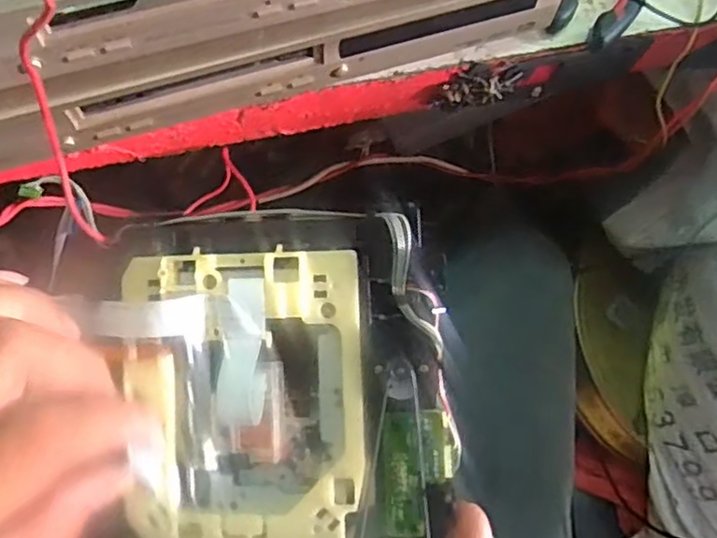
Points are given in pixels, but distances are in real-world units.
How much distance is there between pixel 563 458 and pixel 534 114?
0.335 meters

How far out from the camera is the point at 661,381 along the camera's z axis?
0.610m

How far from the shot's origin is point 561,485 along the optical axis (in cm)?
51.5

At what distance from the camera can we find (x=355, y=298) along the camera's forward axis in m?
0.246

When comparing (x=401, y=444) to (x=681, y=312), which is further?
(x=681, y=312)

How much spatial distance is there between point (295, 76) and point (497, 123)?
0.397 meters

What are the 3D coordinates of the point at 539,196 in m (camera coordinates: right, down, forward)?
(0.201, -0.084, 0.741)

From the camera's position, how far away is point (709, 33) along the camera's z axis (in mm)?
417

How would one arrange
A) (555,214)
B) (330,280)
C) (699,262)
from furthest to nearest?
(555,214) > (699,262) > (330,280)

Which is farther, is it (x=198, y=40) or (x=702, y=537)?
(x=702, y=537)

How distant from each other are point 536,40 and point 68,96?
10.76 inches

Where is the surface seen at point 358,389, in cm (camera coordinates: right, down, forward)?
(-0.1, 4.4, 24.7)

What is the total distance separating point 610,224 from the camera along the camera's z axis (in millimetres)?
635

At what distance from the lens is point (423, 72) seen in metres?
0.391

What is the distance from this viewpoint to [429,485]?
0.815 feet

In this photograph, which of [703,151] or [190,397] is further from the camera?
[703,151]

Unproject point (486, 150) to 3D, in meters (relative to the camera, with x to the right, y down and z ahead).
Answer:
(0.139, -0.133, 0.719)

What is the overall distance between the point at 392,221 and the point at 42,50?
0.596 feet

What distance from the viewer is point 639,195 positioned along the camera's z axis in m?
0.634

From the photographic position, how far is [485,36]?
37.4 centimetres

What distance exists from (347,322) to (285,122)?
7.93 inches

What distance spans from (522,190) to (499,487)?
384mm

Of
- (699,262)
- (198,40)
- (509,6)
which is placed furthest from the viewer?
(699,262)
